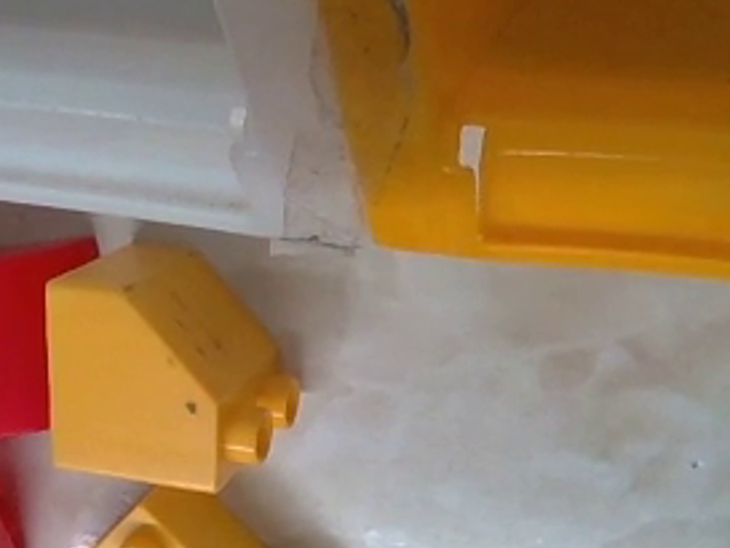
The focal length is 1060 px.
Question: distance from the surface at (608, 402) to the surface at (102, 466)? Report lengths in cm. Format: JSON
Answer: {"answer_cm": 8}

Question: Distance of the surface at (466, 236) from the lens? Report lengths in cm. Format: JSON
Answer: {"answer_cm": 14}

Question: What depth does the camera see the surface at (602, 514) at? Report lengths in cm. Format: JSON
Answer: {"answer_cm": 18}

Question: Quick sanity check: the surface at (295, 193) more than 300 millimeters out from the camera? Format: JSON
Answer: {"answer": false}

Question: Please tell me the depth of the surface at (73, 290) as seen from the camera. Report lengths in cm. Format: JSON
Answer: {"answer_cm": 16}

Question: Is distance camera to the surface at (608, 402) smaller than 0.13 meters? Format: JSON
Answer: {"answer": false}

